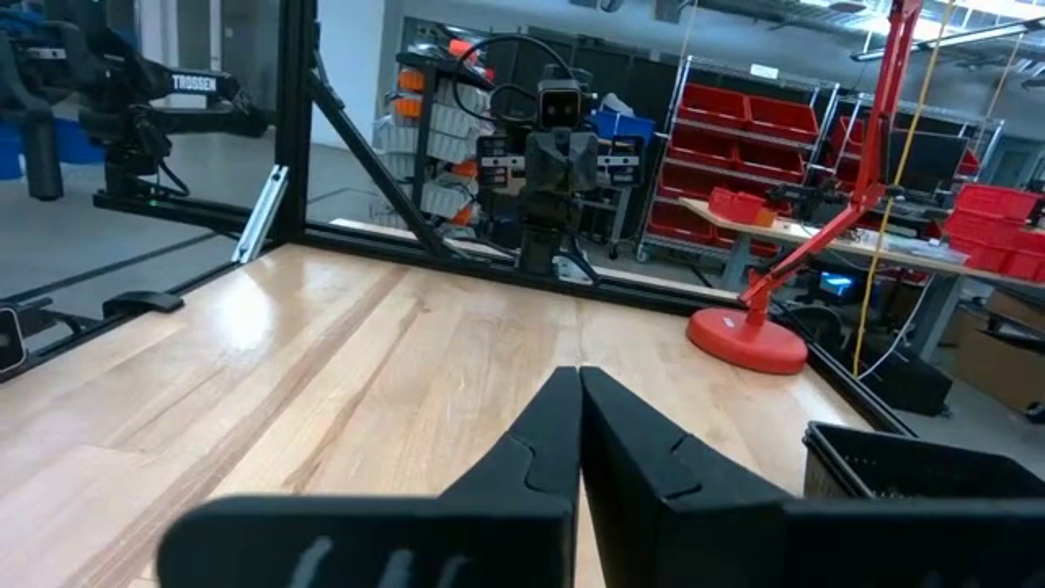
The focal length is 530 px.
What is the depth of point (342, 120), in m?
0.704
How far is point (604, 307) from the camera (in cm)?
74.5
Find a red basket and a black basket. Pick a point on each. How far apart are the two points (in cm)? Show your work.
Red basket: at (715, 106), depth ~ 429.5 cm
Black basket: at (890, 471), depth ~ 37.9 cm
Gap across the image ~ 213.5 cm
Depth gap = 429.5 - 37.9 = 391.6 cm
Total distance = sqrt(gap across the image**2 + depth gap**2) = sqrt(213.5**2 + 391.6**2) = 446.0 cm
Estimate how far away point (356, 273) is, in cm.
69.4
